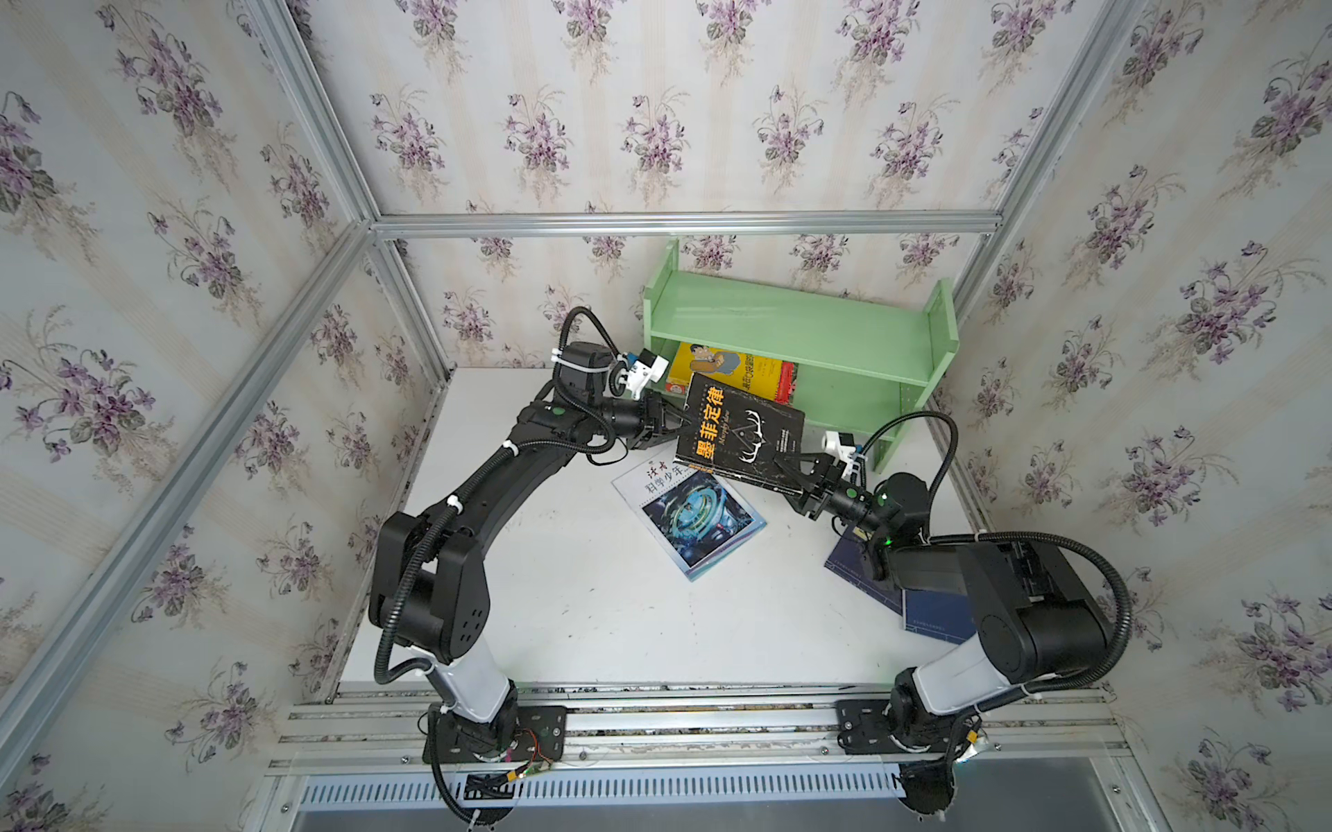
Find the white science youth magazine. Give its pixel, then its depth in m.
(701, 521), 0.969 m
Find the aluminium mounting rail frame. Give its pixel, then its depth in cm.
(1074, 731), 75.5 cm
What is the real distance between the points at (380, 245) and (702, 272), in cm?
64.0
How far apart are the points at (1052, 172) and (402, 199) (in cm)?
120.6
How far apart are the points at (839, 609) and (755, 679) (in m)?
0.19
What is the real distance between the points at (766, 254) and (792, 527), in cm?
57.4
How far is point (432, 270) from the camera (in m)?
1.11
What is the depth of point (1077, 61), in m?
0.80
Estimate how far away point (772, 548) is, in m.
0.94
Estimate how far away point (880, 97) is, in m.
0.86
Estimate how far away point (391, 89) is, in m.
0.85
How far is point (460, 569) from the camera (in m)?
0.44
